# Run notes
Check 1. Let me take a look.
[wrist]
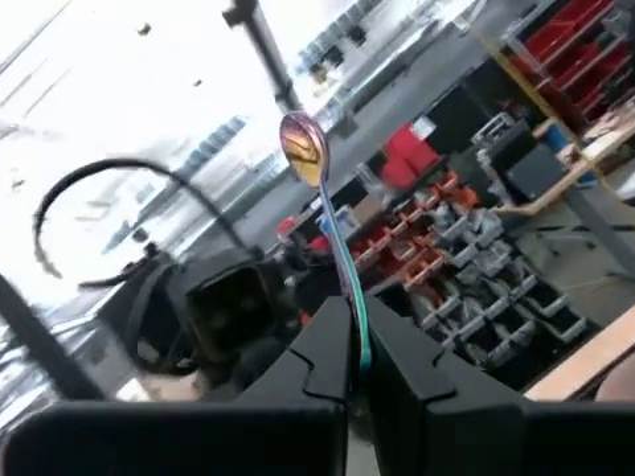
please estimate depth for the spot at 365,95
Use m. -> 4.78 metres
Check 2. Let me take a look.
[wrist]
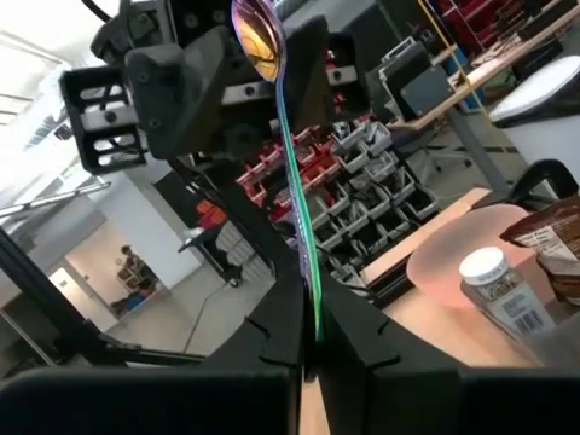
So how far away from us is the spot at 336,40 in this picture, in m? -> 0.26 metres
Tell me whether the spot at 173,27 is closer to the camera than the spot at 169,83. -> Nope
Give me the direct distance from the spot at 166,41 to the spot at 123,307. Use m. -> 5.12 metres
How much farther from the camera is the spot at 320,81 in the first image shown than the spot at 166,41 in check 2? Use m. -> 4.39 metres
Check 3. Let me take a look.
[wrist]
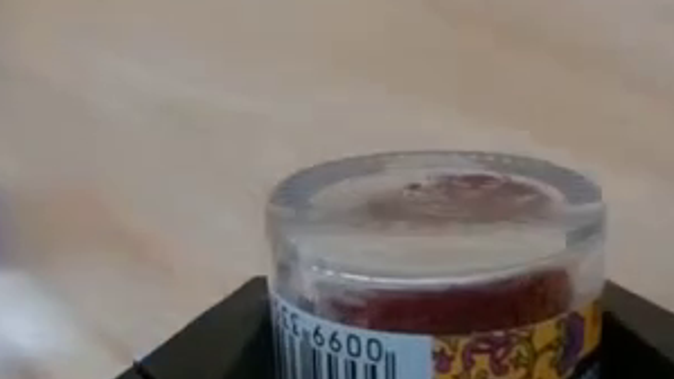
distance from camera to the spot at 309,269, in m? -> 0.08 metres
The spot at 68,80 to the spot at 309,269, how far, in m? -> 0.30 metres
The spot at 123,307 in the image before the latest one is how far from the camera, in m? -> 4.78 metres
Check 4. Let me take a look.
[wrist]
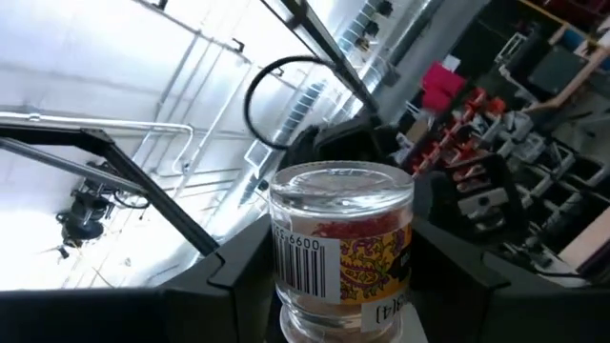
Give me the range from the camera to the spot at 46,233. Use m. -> 2.56 metres
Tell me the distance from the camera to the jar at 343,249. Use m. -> 0.08 metres
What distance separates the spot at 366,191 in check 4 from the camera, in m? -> 0.08 metres
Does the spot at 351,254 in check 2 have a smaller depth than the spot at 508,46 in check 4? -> Yep
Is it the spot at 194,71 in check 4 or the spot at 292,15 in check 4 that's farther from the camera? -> The spot at 194,71 in check 4
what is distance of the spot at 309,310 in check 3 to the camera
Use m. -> 0.08 metres
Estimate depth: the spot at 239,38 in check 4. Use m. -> 3.00 metres
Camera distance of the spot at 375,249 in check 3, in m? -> 0.08 metres
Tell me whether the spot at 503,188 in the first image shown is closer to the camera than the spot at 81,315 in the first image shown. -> Yep
